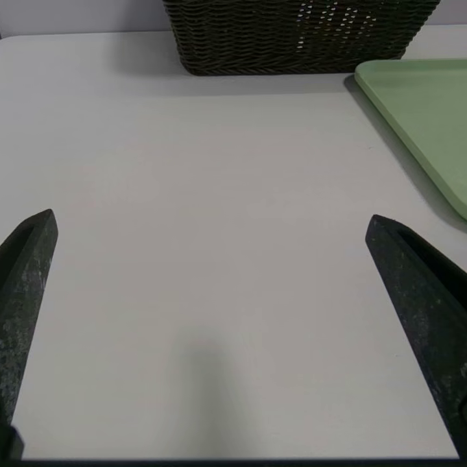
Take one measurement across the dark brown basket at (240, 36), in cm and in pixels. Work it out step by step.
Actual size ≈ 23.6 cm
Edges: (175, 37), (412, 37)
Apparent size = 412 − 175 = 237 px
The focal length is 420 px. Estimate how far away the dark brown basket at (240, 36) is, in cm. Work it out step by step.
Distance = focal length × actual size / apparent size = 420 × 23.6 / 237 = 41.8 cm
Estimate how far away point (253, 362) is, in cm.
19.5
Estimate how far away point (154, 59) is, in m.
0.491
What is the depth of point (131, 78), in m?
0.451
